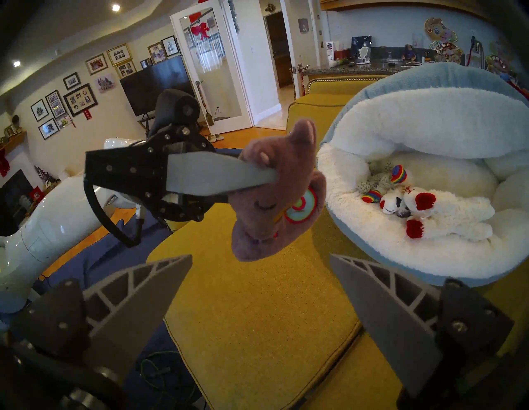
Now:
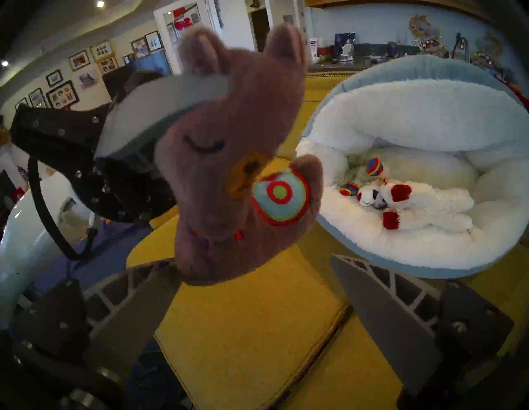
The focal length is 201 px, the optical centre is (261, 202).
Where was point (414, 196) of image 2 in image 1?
[438, 204]
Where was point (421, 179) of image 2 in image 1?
[443, 186]
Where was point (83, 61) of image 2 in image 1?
[101, 65]
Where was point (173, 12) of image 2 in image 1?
[189, 16]
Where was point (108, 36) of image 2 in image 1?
[125, 40]
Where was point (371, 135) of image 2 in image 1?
[392, 141]
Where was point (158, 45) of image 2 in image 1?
[175, 50]
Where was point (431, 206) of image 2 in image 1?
[454, 214]
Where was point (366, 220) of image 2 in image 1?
[389, 228]
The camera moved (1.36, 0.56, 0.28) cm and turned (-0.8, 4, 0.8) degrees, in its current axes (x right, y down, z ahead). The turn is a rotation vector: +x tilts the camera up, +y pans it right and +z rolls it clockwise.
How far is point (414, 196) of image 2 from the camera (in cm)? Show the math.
In image 1: (438, 204)
Lens distortion: too large to triangulate
Estimated depth: about 28.0 cm
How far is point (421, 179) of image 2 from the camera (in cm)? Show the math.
In image 1: (443, 186)
Lens distortion: too large to triangulate
Estimated depth: about 40.8 cm
